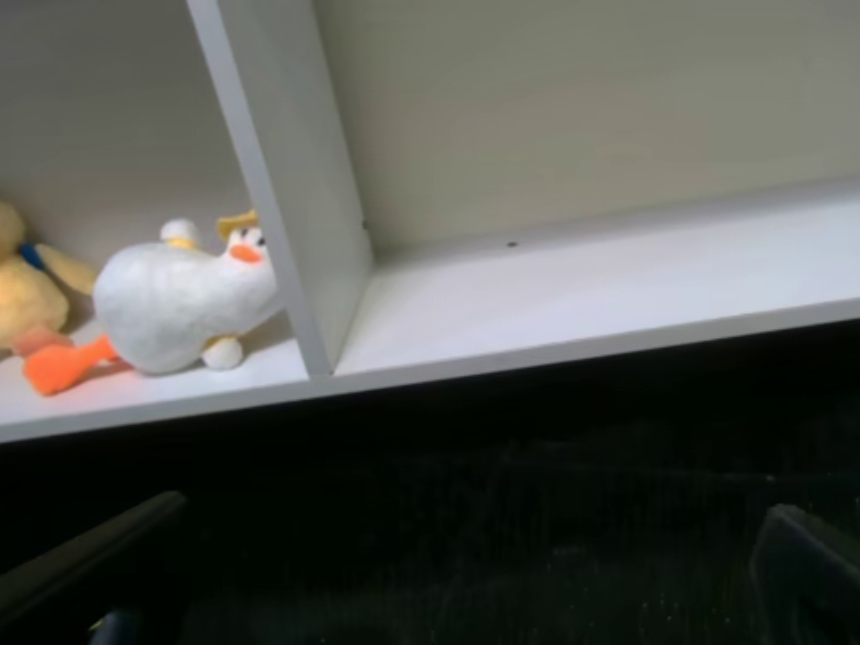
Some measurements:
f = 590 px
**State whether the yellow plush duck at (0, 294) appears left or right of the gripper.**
To bring the tool in line with the yellow plush duck at (0, 294), nudge it left.

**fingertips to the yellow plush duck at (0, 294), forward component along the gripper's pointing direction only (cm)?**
The fingertips would draw level with the yellow plush duck at (0, 294) after a forward move of 27.3 cm.

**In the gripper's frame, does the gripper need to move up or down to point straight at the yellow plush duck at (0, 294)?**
To aim directly at the yellow plush duck at (0, 294), the end effector must shift, in its own frame, down.

